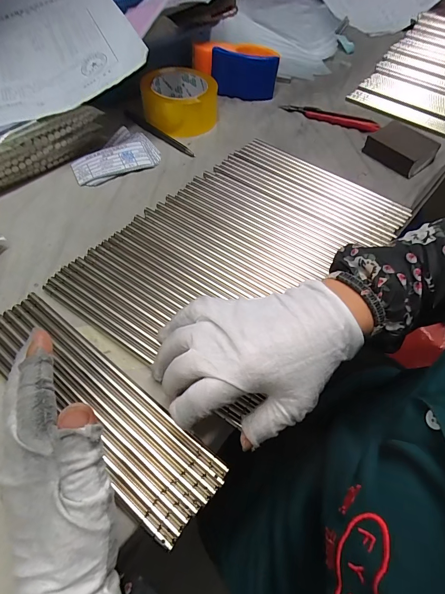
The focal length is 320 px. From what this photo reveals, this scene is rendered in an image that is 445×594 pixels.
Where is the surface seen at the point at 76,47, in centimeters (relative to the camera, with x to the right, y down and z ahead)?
(-18.3, -31.2, 39.9)

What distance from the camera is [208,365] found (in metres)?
0.209

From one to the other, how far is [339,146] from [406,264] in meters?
0.294

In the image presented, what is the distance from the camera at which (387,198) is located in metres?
0.395

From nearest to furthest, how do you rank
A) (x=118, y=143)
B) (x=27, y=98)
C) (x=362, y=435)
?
1. (x=362, y=435)
2. (x=27, y=98)
3. (x=118, y=143)

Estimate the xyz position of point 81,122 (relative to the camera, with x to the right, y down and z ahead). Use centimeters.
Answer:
(-17.0, -21.1, 38.7)

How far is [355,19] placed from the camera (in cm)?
71.1

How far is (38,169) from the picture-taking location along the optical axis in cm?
38.8

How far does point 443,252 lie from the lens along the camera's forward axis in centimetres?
23.8

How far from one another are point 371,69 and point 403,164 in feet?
1.014

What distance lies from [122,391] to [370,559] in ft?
0.614

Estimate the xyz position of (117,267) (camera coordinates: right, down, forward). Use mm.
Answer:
(-105, -29, 318)

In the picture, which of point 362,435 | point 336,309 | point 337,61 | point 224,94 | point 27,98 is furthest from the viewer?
point 337,61

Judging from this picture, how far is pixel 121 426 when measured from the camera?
0.239 meters

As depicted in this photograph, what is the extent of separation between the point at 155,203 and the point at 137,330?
166mm

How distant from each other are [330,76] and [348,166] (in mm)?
268

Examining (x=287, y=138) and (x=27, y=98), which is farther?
(x=287, y=138)

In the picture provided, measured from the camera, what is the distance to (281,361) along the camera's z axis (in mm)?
205

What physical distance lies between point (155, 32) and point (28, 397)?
500mm

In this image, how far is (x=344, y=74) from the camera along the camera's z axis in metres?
0.599

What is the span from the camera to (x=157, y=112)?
43.8 centimetres

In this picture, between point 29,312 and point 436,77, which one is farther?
point 436,77
